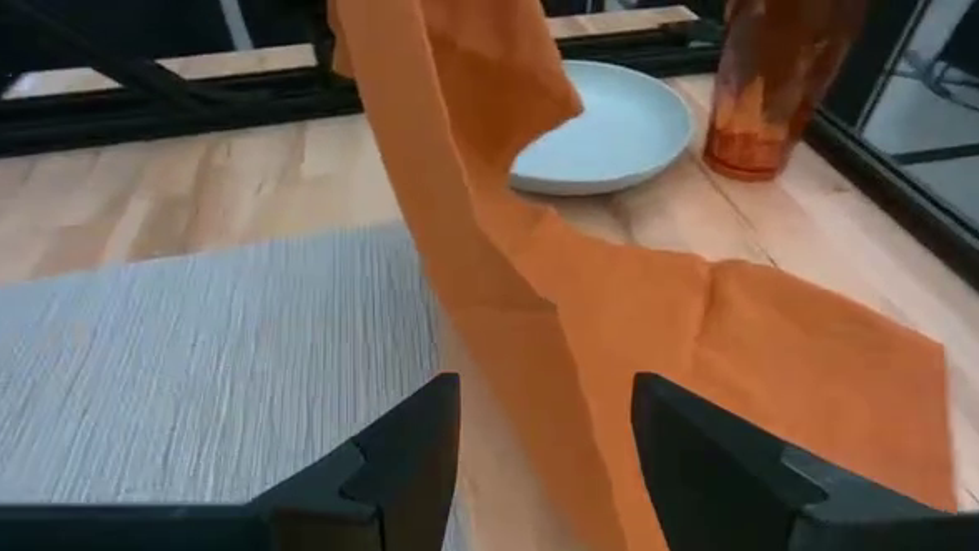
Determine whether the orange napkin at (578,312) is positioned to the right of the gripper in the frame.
yes

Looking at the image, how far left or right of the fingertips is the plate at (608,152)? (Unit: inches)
3.2 in to the right

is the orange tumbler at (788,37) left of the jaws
no

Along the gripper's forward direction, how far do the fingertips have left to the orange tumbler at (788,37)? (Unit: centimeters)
27.3 cm

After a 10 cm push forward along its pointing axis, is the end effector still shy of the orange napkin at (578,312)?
yes

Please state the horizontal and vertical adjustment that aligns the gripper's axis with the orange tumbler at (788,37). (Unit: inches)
6.8 in to the right, 3.6 in up

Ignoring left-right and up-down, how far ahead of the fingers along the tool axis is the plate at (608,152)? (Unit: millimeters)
351 mm

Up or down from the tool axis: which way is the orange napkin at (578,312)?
down

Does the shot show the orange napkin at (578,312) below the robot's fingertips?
no

